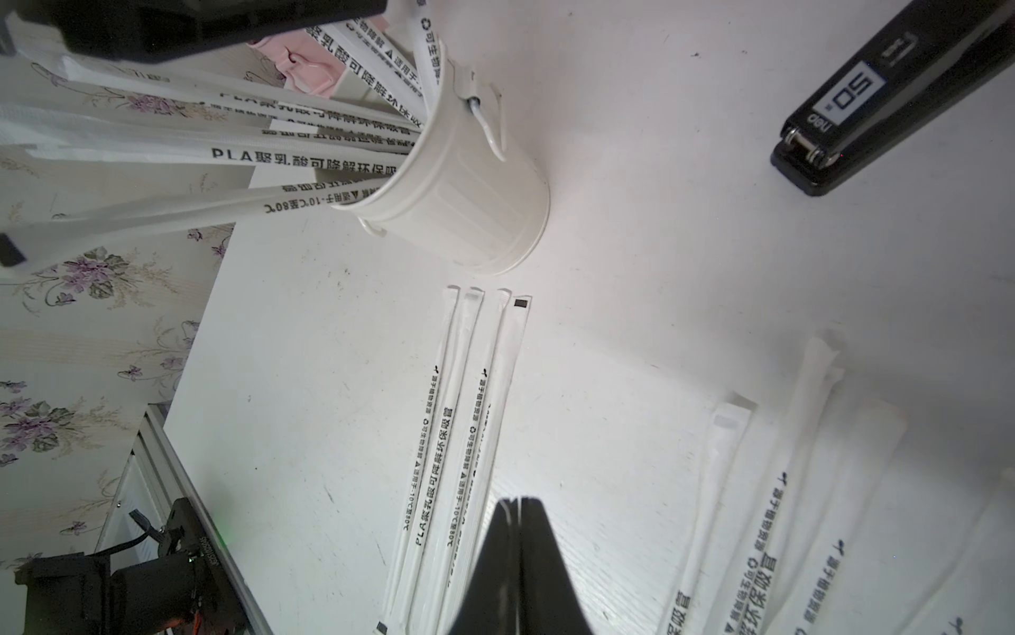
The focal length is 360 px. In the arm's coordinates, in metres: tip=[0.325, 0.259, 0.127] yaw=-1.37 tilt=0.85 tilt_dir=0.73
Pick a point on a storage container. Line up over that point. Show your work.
Storage container: at (467, 209)
Where the gripper would land: (622, 462)
Gap right in the image ≈ -0.058 m
Gap up in the image ≈ 0.125 m
Image right, in the arm's axes = (cos(yaw), sin(yaw)) = (cos(-1.37), sin(-1.37)) = (0.199, -0.980)
Image up, in the arm's axes = (-sin(yaw), cos(yaw)) = (0.980, 0.199)
Move = gap right · image right + gap up · image up = -0.058 · (0.199, -0.980) + 0.125 · (0.980, 0.199) = (0.111, 0.082) m
Goal = tip + move = (0.325, 0.259) + (0.111, 0.082) = (0.436, 0.341) m
Distance to move = √(0.111² + 0.082²) = 0.138 m
Lined up already (within 0.02 m)? 0.138 ≥ 0.02, so no
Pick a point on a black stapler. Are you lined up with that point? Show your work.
Black stapler: at (889, 93)
Where the gripper would land: (622, 462)
Gap right in the image ≈ 0.120 m
Gap up in the image ≈ 0.139 m
Image right, in the arm's axes = (cos(yaw), sin(yaw)) = (cos(-1.37), sin(-1.37)) = (0.199, -0.980)
Image up, in the arm's axes = (-sin(yaw), cos(yaw)) = (0.980, 0.199)
Move = gap right · image right + gap up · image up = 0.120 · (0.199, -0.980) + 0.139 · (0.980, 0.199) = (0.160, -0.090) m
Goal = tip + move = (0.325, 0.259) + (0.160, -0.090) = (0.485, 0.169) m
Distance to move = √(0.160² + (-0.090)²) = 0.184 m
Lined up (within 0.02 m)? 0.184 ≥ 0.02, so no
